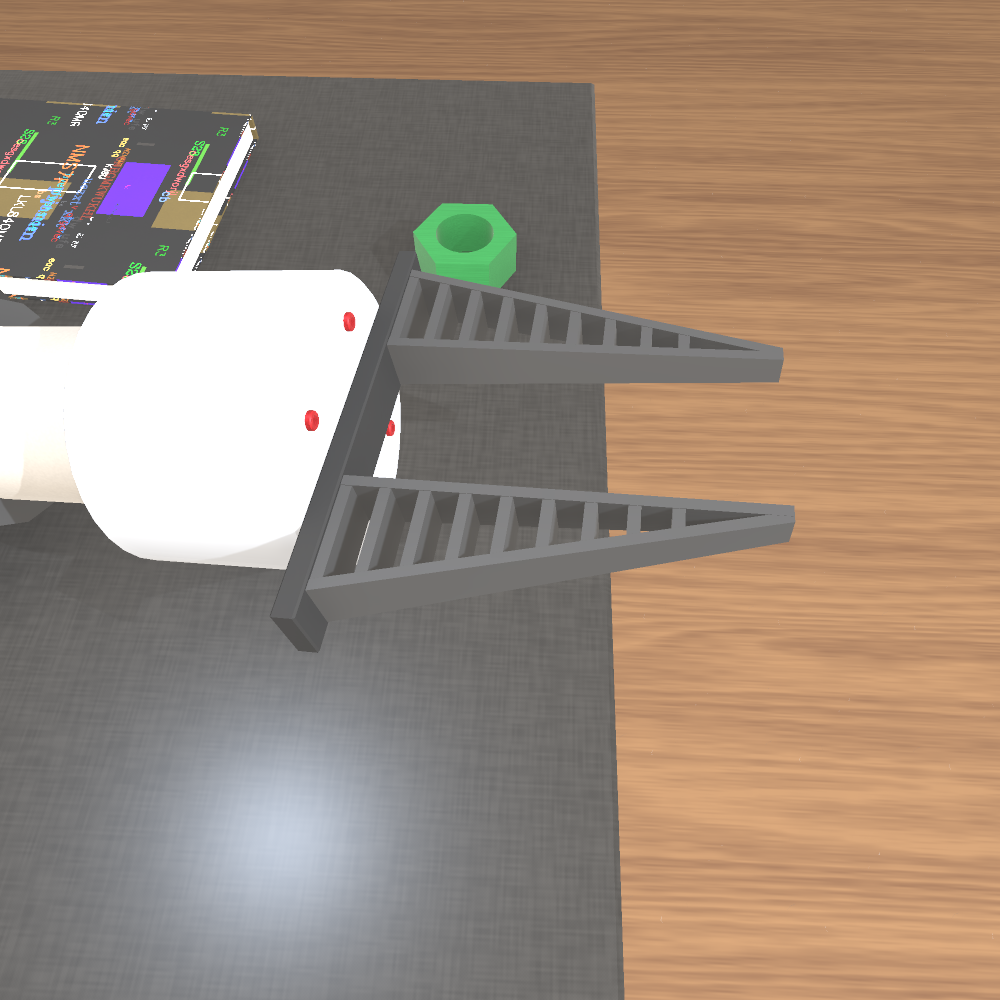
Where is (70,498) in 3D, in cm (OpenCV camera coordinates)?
(-12.1, 0.0, 21.8)

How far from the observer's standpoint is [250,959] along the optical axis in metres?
0.207

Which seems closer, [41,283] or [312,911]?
[312,911]

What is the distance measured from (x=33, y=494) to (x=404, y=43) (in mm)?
1757

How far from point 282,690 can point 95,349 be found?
118 millimetres

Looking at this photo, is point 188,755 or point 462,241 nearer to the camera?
point 188,755

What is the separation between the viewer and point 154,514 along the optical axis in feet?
0.614

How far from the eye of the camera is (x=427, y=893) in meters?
0.215

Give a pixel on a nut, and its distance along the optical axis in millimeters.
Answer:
(467, 236), 347 millimeters

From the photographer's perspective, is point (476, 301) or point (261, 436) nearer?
point (261, 436)

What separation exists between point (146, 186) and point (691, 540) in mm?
319

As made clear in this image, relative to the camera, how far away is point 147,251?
1.098ft

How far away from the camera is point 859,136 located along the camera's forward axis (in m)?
1.488

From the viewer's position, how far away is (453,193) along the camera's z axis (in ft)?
1.233

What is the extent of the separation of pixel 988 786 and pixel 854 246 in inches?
35.01

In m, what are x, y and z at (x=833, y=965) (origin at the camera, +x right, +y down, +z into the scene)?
(0.332, 0.464, 0.767)

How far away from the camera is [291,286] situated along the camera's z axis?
0.185 metres

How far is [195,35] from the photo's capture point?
66.51 inches
